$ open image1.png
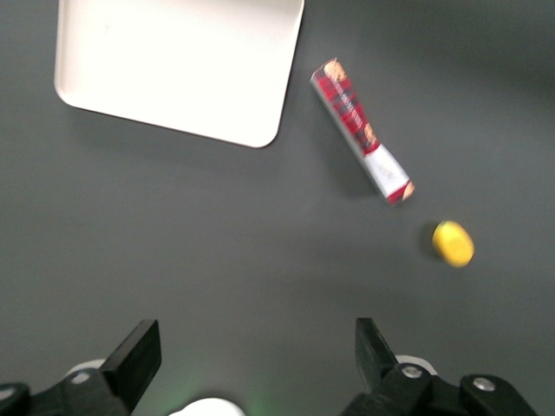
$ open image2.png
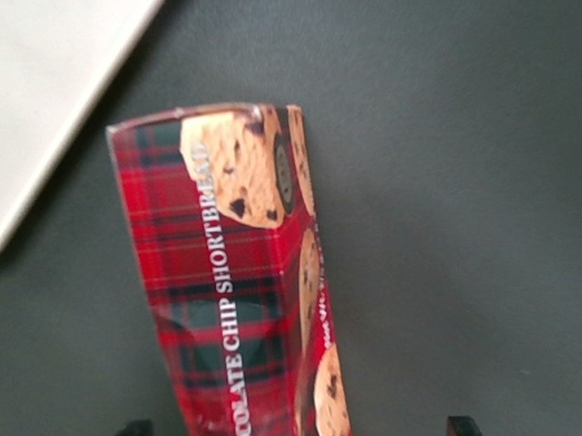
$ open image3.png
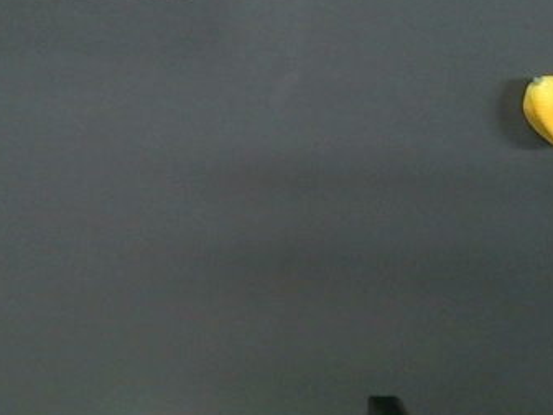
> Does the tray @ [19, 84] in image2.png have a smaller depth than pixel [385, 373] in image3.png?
yes
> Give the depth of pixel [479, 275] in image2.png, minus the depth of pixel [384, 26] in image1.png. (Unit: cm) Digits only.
-32.9
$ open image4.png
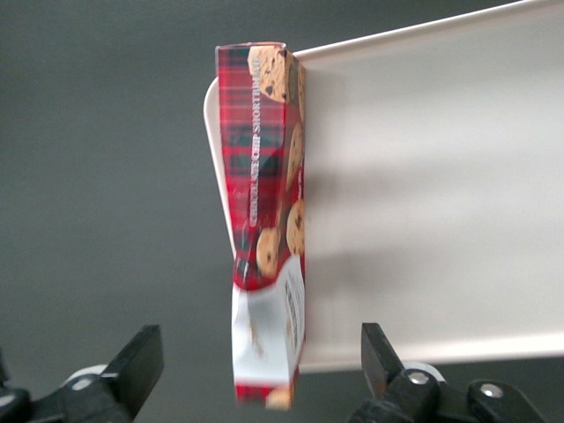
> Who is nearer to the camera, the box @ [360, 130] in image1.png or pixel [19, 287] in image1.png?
box @ [360, 130] in image1.png
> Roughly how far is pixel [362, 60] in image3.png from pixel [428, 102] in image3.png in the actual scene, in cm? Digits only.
7.7
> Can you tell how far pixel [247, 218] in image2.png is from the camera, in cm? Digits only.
12.6
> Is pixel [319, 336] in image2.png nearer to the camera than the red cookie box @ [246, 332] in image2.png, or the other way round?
red cookie box @ [246, 332] in image2.png
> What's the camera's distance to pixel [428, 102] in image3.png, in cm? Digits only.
61.8
